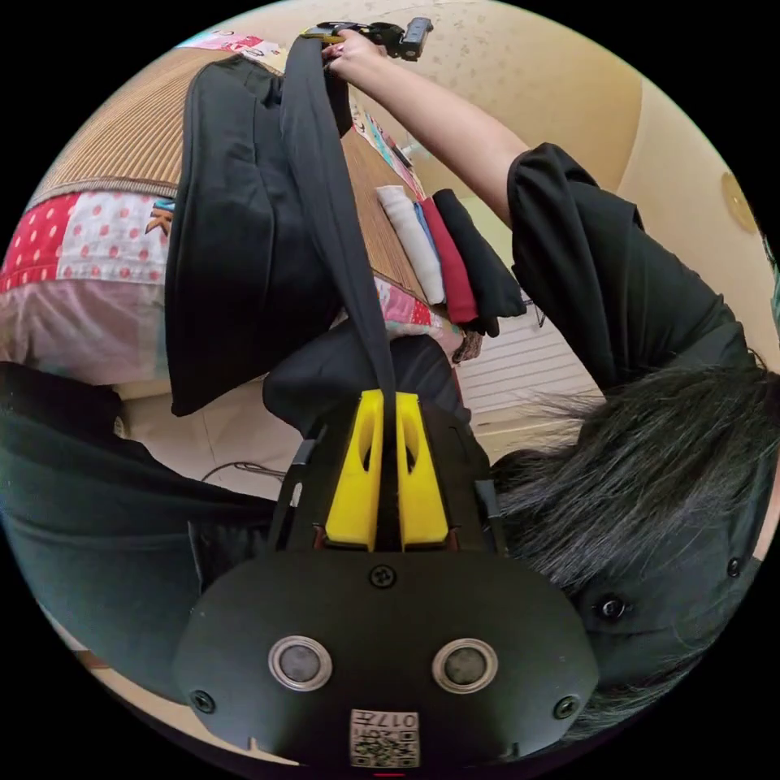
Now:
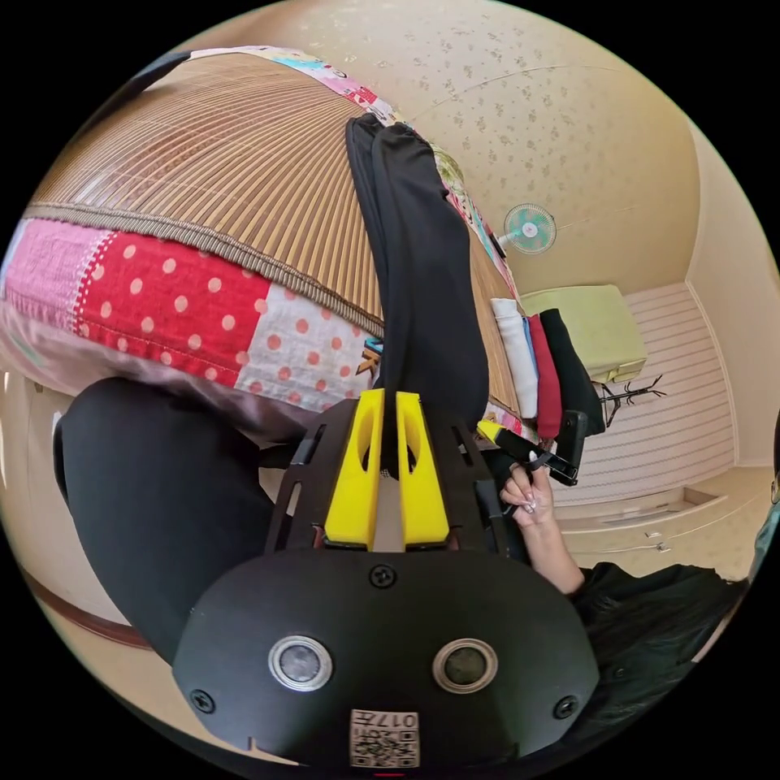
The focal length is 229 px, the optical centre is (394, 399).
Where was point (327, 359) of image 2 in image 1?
[115, 227]
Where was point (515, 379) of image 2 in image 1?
[413, 264]
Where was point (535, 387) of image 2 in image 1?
[437, 271]
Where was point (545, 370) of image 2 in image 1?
[446, 252]
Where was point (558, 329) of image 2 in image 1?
[454, 209]
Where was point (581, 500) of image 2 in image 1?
[525, 402]
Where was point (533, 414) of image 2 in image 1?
[440, 299]
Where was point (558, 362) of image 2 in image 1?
[460, 242]
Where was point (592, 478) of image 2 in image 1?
[532, 380]
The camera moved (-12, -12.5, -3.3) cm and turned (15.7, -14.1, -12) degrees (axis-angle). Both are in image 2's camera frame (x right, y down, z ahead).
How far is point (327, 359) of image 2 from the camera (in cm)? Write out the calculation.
Match in image 1: (115, 227)
Lens distortion: too large to triangulate
Estimated depth ≈ 18.4 cm
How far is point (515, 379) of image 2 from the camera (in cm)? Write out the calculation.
Match in image 1: (413, 264)
Lens distortion: too large to triangulate
Estimated depth ≈ 69.1 cm
